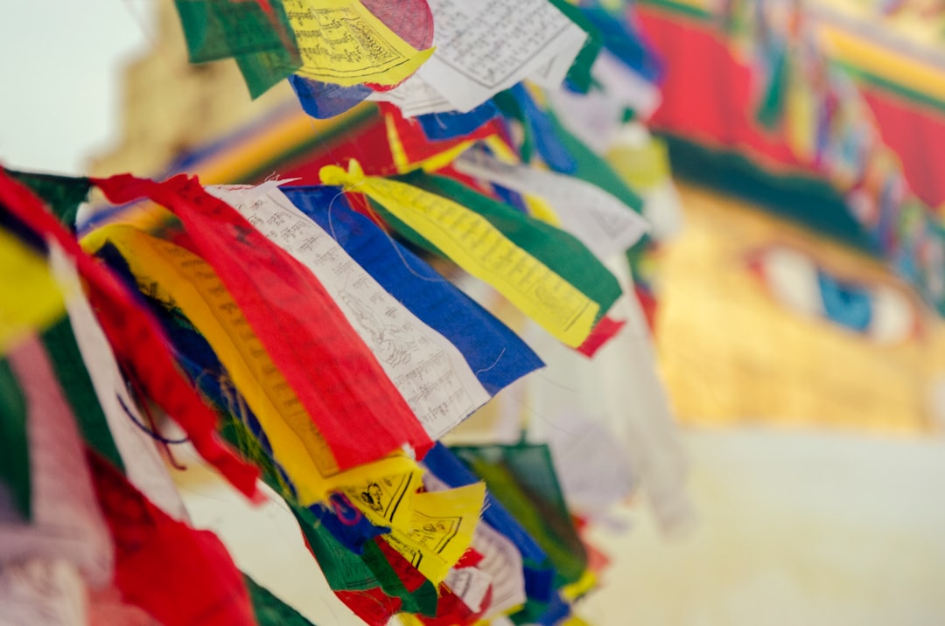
Q1. is the camera less than 70 centimetres away from the deep green cloth @ x=523, y=238
A1. nope

Q2. Tell me how far it is between the deep green cloth @ x=523, y=238 and the yellow flag @ x=244, y=364. Tell me briefly.
A2. roughly 23.3 centimetres

Q3. how far is the royal blue cloth @ x=421, y=290 from the surface at x=577, y=326 in real life
Tell me briefly.
A3. Best guess: 12.4 centimetres.

